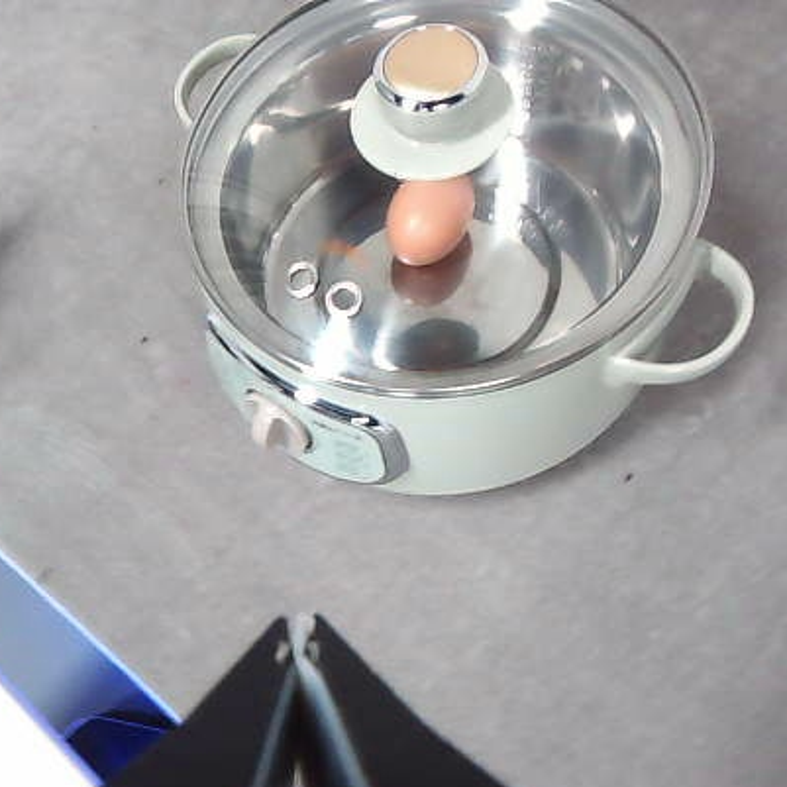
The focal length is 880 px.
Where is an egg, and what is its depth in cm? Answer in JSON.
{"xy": [430, 220], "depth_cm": 45.6}
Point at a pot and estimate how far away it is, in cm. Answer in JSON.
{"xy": [501, 432], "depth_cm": 39.3}
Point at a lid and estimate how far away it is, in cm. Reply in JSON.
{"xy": [538, 175], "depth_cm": 48.0}
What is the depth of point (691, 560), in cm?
45.8
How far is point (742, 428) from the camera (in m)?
0.480
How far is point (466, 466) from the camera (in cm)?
42.0
